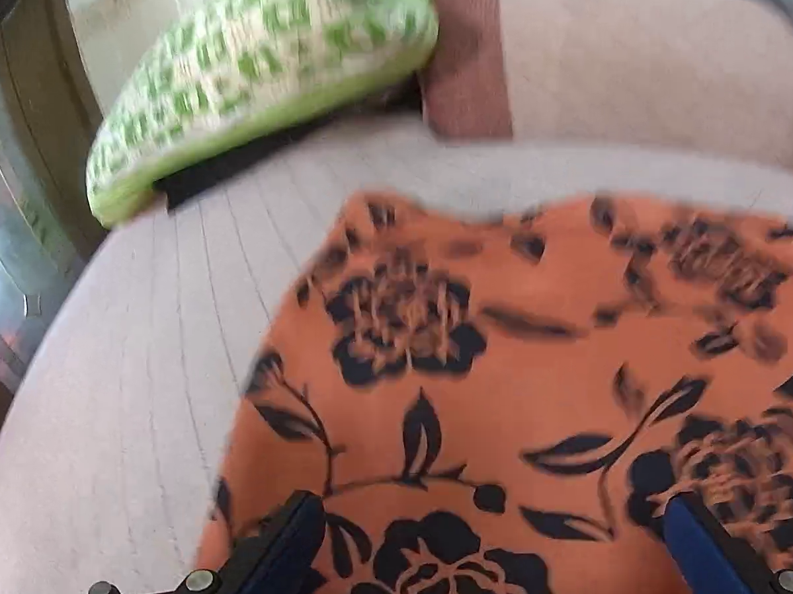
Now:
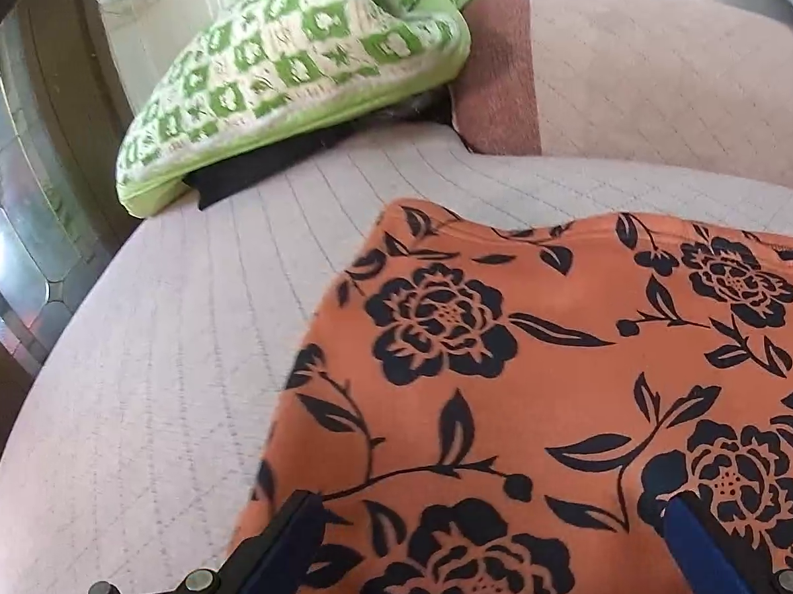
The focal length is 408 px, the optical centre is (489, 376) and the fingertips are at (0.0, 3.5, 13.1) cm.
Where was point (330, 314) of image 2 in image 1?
[290, 317]
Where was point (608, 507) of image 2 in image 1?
[590, 514]
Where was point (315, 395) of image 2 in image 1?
[273, 404]
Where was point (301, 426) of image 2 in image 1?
[259, 438]
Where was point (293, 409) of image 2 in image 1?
[250, 420]
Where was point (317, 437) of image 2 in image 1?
[275, 449]
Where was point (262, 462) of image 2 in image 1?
[220, 478]
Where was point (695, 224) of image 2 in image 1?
[674, 207]
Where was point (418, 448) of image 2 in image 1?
[381, 457]
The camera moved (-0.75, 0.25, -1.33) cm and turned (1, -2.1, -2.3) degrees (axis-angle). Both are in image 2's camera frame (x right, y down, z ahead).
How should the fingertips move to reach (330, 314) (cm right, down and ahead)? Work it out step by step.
In image 1: (290, 317)
Lens distortion: too large to triangulate
Estimated depth ≈ 20.1 cm
Right of the camera ≈ -8.4 cm
Down from the camera ≈ -3.3 cm
From the fingertips = (right, down, depth) - fingertips = (-8.4, -3.3, 20.1) - (0.0, 3.5, 13.1) = (-8.4, -6.8, 7.0) cm
Between the fingers? no
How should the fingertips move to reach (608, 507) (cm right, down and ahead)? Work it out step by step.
In image 1: (590, 514)
Lens distortion: small
With the camera's turn undone = (590, 514) rotated by (-1, 2.1, 2.3) degrees = (601, 528)
Shift in y = 528 - 507 = 21 px
Pixels from centre = 528 - 376 = 152 px
Depth = (focal length · move down - pixels from centre · move ahead) / shift = (408 · 0.25 - 152 · (-1.33)) / 21 = (102 - (-202.16)) / 21 = 304.16 / 21 = 14.5 cm
Right of the camera ≈ 4.5 cm
Down from the camera ≈ 5.0 cm
From the fingertips = (right, down, depth) - fingertips = (4.5, 5.0, 14.5) - (0.0, 3.5, 13.1) = (4.5, 1.5, 1.4) cm
Between the fingers? maybe
